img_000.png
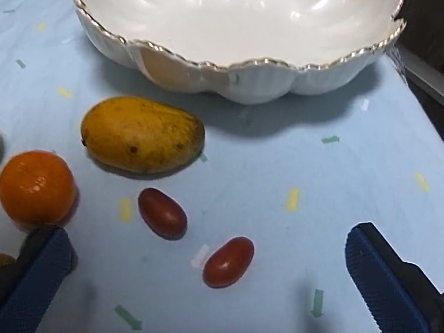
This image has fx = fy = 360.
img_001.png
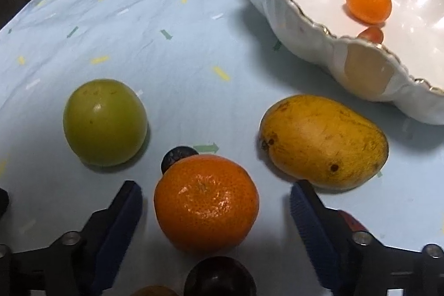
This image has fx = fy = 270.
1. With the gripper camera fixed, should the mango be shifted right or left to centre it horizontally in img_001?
left
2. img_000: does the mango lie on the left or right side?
left
